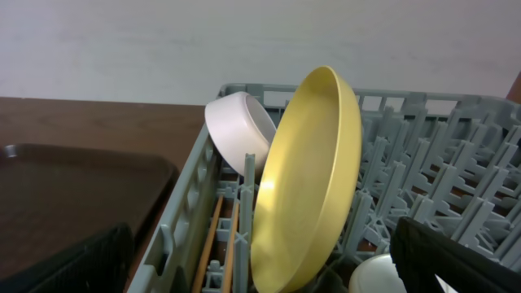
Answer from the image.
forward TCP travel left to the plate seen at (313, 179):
5.4 inches
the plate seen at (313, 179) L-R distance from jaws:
Right by 2.0 inches
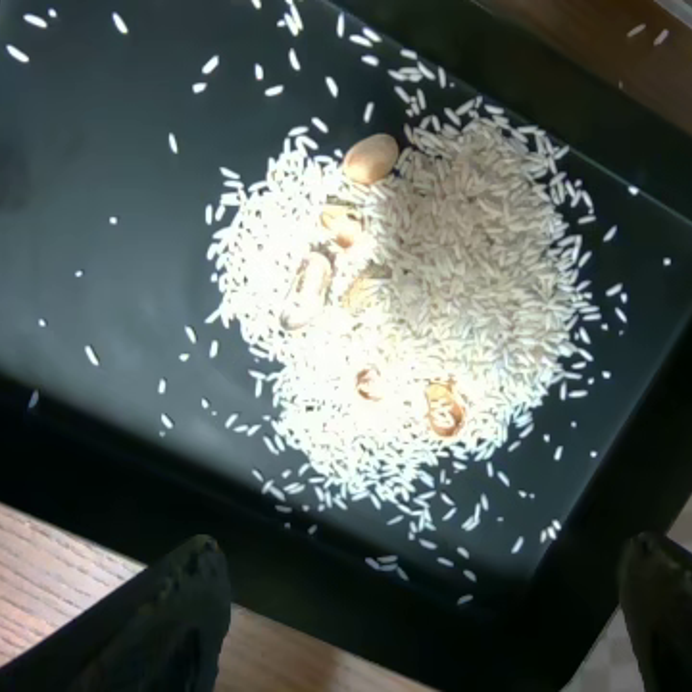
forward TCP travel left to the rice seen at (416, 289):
5.1 inches
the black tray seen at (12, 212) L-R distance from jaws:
Left by 5.2 inches
